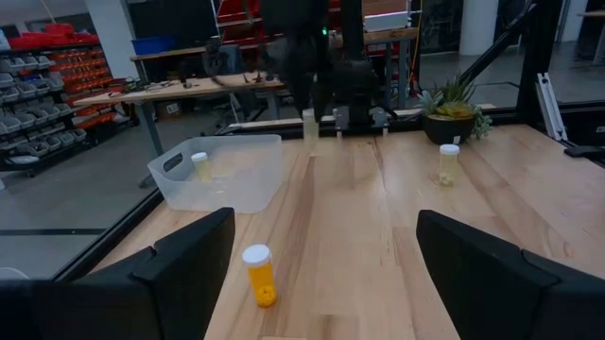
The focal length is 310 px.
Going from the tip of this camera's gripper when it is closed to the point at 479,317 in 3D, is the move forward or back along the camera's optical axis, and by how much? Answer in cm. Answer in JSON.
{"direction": "back", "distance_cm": 3.3}

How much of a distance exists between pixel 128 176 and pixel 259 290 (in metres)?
3.17

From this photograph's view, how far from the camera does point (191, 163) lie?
59.0 centimetres

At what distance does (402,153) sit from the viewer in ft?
1.99

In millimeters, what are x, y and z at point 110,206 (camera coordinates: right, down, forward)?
(-1573, 268, 2449)

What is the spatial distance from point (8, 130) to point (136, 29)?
204.7 centimetres

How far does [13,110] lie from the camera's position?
3.29 metres

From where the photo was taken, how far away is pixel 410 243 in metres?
0.37

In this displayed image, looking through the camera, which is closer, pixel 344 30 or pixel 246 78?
pixel 344 30

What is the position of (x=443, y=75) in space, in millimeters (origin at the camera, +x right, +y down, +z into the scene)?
(1877, -1328, 4116)

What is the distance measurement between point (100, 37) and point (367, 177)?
200.36 inches

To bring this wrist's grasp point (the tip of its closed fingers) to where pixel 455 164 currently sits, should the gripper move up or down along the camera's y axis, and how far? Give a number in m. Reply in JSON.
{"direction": "up", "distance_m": 0.032}

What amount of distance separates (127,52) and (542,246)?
5.21 metres

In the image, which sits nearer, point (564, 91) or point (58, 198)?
point (58, 198)

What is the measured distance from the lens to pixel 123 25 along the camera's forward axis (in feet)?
13.77

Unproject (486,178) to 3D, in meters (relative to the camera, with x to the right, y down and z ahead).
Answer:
(0.289, 0.008, 0.484)

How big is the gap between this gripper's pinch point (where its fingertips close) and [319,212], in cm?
34.5

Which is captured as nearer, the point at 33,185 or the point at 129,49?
the point at 33,185

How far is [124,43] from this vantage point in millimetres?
4286

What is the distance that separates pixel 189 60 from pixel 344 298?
3.62 meters

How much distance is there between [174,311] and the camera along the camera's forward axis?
66 mm

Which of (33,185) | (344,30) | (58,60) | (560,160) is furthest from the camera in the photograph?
(58,60)

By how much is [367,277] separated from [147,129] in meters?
2.94

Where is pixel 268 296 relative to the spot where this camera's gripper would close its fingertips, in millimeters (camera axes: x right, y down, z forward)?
(-46, 104, 195)

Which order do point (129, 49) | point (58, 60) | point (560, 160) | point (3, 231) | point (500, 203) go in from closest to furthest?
point (500, 203) → point (560, 160) → point (3, 231) → point (58, 60) → point (129, 49)

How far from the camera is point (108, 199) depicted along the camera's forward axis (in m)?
2.56

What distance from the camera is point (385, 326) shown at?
0.893 feet
